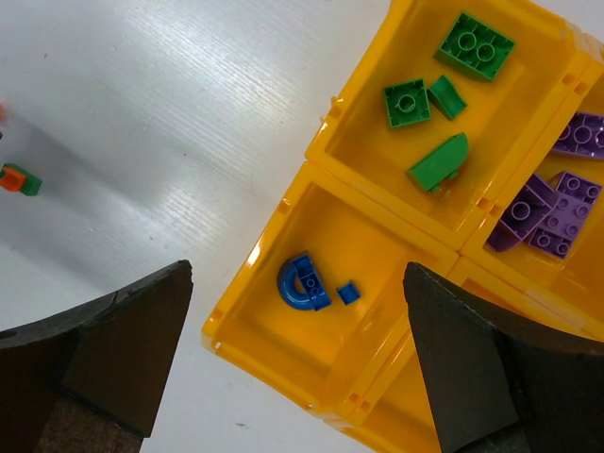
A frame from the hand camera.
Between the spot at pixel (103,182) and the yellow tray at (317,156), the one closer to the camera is the yellow tray at (317,156).
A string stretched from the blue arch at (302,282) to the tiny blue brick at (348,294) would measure 0.043 metres.
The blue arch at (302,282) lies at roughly 0.309 metres from the camera.
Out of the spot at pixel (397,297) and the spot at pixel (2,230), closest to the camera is the spot at pixel (397,297).
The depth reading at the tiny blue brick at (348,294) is 0.320 metres.
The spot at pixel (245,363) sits 0.297 metres from the camera.
